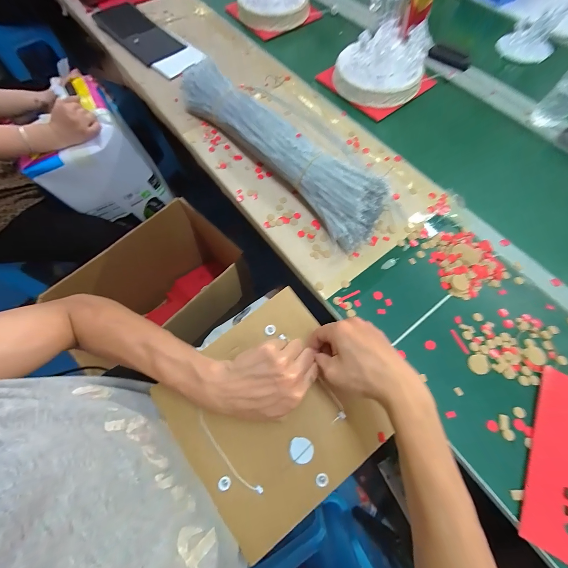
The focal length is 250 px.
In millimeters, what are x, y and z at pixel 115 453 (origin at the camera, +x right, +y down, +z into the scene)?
(-134, 134, 202)

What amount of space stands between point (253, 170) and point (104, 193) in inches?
21.18

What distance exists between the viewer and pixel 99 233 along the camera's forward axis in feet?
2.881

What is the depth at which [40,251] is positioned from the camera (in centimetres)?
81.4

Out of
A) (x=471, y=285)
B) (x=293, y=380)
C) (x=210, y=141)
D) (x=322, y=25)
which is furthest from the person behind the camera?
(x=322, y=25)

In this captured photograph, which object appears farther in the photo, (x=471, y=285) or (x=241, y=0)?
(x=241, y=0)

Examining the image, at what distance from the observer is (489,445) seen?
13.58 inches

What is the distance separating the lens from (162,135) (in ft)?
3.911

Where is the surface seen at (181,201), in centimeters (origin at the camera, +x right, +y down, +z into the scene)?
(-34.9, -28.1, 86.1)

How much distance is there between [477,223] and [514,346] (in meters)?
0.230

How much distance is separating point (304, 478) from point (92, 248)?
38.24 inches

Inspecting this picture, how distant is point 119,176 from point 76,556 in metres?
0.827

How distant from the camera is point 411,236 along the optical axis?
46.7cm

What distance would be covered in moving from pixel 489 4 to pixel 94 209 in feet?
4.460

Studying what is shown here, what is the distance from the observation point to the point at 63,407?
0.192 meters

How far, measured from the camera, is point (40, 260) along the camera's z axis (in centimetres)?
81.8

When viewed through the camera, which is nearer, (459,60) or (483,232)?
(483,232)

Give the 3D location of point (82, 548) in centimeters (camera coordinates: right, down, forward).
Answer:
(-10.9, 14.4, 13.8)

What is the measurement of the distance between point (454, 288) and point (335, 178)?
272mm

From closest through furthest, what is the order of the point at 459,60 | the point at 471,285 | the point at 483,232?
the point at 471,285 < the point at 483,232 < the point at 459,60

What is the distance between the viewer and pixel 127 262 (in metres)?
1.029

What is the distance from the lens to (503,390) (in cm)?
36.6
